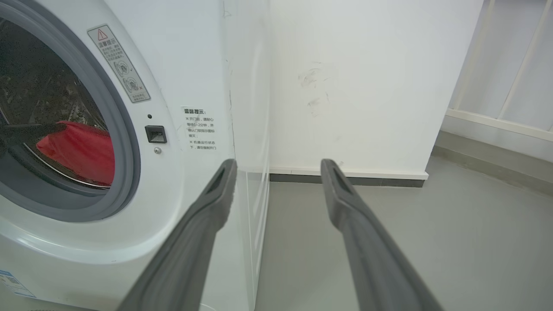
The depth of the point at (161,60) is 20.1 cm.
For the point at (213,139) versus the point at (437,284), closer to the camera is the point at (213,139).
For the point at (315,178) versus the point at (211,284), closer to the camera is the point at (211,284).
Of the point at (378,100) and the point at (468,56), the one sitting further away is the point at (468,56).
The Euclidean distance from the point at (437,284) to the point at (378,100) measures 60.2 cm.
